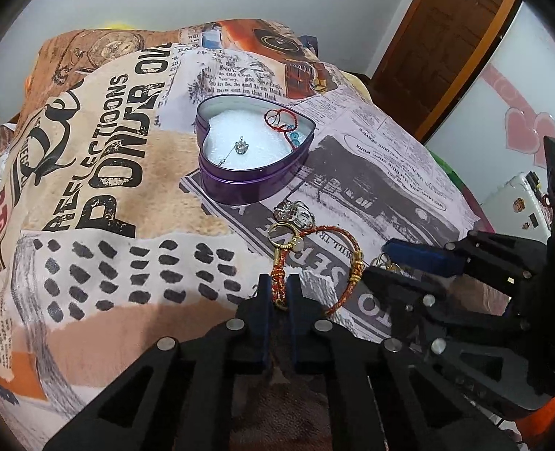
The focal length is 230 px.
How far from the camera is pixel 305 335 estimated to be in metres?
0.076

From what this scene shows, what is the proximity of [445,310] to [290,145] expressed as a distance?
0.152 m

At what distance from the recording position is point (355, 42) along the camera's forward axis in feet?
4.328

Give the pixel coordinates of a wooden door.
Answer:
(445, 44)

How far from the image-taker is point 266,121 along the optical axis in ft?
0.589

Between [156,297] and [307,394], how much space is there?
0.085 m

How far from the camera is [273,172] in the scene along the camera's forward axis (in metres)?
0.147

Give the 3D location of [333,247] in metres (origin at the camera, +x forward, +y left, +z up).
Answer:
(0.146, -0.038, -0.014)

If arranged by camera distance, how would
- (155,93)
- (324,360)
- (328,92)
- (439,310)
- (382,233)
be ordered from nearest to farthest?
(324,360) → (439,310) → (382,233) → (155,93) → (328,92)

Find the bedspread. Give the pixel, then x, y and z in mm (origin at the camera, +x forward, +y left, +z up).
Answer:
(97, 209), at (102, 107, 10)

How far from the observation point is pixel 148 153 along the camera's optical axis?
0.479 feet

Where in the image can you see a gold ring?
[282, 236]

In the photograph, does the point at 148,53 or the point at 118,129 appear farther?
the point at 148,53

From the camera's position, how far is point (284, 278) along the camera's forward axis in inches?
5.13

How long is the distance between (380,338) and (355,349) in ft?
0.211

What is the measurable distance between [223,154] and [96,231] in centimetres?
10.0

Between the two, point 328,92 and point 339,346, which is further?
point 328,92

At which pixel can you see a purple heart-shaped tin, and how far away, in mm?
[244,187], 144 mm

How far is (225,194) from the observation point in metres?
0.148

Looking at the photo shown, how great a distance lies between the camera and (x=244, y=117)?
0.588ft

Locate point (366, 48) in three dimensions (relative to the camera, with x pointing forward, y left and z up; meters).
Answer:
(1.407, -0.780, 1.565)

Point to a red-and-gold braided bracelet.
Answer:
[349,267]
